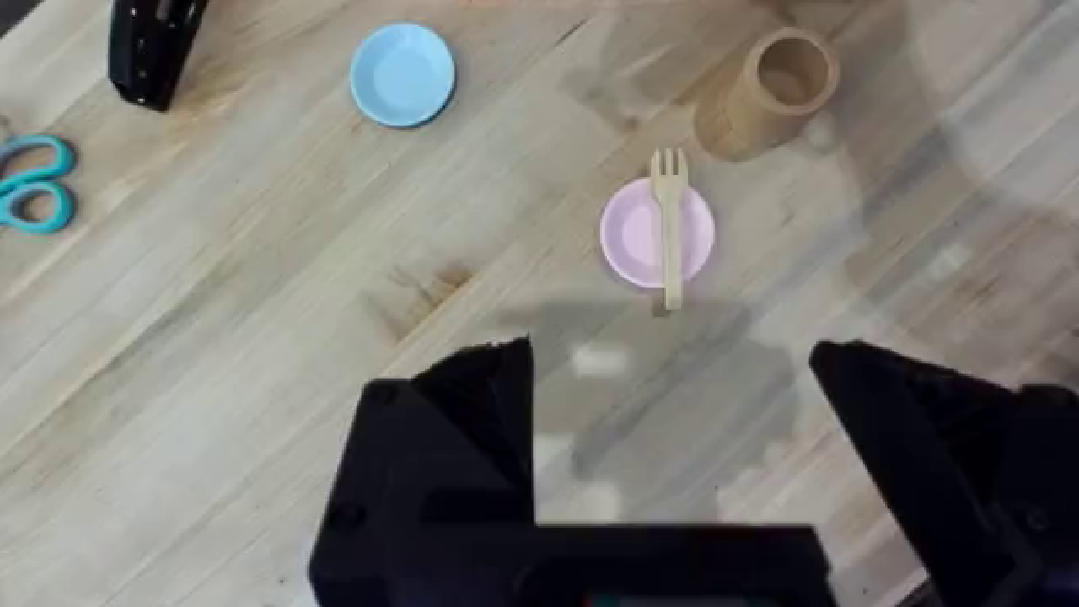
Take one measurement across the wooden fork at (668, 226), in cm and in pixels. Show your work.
Physical size ~ 11.7 cm
Opposite edges: (668, 149), (668, 311)
Size in pixels = 311 - 149 = 162 px
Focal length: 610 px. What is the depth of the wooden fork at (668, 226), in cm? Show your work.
Distance = focal length * physical size / size in pixels = 610 * 11.7 / 162 = 44.1 cm
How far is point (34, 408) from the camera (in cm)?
46.7
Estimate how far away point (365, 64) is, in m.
0.462
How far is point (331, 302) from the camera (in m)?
0.457
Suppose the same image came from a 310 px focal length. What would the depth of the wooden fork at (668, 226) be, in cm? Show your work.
Distance = focal length * physical size / size in pixels = 310 * 11.7 / 162 = 22.4 cm
